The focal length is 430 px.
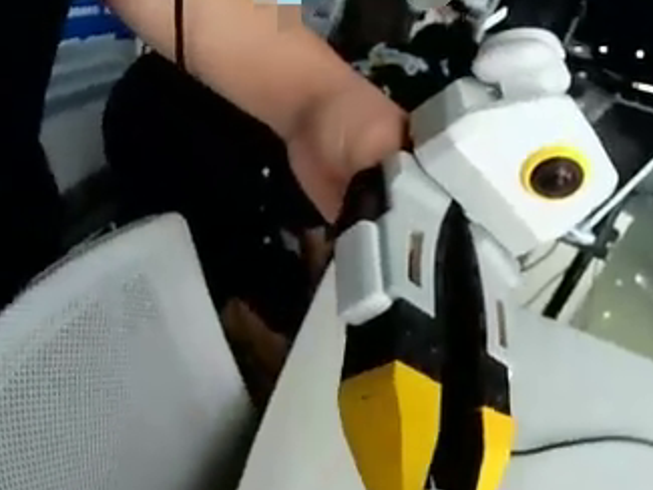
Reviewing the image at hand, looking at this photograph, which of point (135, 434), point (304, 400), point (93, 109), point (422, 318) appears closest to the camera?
point (422, 318)

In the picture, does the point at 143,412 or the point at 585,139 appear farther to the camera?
the point at 143,412

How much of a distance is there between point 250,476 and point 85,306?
17.5cm

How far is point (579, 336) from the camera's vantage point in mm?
571

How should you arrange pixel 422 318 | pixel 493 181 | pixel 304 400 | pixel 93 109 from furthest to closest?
1. pixel 93 109
2. pixel 304 400
3. pixel 493 181
4. pixel 422 318

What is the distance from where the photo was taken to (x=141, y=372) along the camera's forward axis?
0.285 metres

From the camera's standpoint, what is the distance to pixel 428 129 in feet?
0.530

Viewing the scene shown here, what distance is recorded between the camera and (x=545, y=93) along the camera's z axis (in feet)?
0.443

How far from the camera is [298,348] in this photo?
424 mm

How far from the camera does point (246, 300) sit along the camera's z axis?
77.1 cm

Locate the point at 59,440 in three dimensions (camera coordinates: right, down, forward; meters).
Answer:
(-0.171, 0.101, 0.203)

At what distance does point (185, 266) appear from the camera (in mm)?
321

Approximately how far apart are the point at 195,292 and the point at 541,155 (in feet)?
0.896

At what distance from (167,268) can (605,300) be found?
303.7cm

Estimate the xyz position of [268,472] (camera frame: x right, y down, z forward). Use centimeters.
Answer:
(-5.2, 17.1, 29.3)

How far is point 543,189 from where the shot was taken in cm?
15.1

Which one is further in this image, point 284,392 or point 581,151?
point 284,392

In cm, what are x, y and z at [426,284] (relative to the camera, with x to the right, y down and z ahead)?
(3.2, 1.2, 13.4)

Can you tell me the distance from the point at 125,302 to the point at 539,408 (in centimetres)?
43.3

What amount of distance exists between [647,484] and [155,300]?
54.7 cm

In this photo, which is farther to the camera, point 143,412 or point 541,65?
point 143,412

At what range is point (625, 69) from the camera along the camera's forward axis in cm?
373.3

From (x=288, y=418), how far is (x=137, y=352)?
143 mm
